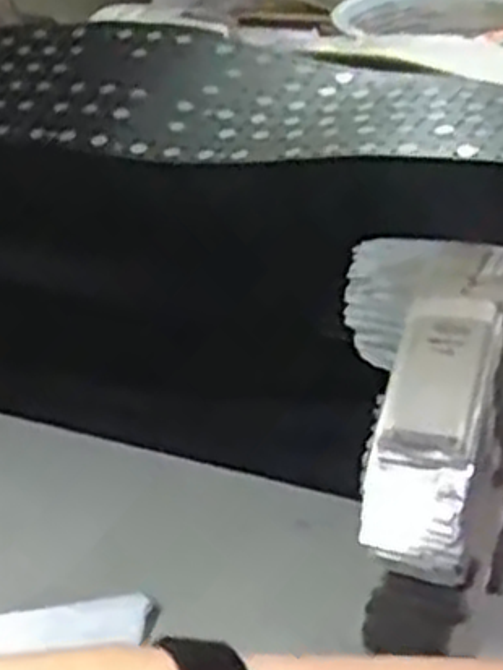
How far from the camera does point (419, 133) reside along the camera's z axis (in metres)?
0.535

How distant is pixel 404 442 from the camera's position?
1.563ft

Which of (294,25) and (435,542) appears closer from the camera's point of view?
(435,542)

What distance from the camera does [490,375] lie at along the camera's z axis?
0.491 meters

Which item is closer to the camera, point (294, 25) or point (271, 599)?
point (271, 599)

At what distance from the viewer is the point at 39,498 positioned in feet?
2.225

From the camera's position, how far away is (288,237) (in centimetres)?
57.0

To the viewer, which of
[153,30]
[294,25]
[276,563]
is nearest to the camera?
[276,563]

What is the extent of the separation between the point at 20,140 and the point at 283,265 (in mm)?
161

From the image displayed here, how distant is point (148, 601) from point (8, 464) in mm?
184

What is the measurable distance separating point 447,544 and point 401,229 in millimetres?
149

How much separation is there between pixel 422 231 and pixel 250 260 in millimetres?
108

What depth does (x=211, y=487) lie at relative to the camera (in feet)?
2.168

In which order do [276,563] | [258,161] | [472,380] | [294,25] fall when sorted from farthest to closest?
[294,25]
[276,563]
[258,161]
[472,380]

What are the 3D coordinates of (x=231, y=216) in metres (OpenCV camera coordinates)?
(-0.010, -0.061, 0.582)

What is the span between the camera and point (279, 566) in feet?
1.968

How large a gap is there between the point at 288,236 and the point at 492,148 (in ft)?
0.373

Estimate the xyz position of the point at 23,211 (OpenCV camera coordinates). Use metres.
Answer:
(-0.133, -0.071, 0.659)

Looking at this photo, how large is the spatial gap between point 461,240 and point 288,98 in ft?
0.482

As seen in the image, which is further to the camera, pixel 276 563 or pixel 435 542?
pixel 276 563

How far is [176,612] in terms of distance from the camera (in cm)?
58.7

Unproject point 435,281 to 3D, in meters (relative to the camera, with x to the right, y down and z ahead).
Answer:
(0.084, -0.024, 0.519)

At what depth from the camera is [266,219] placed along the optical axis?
22.38 inches
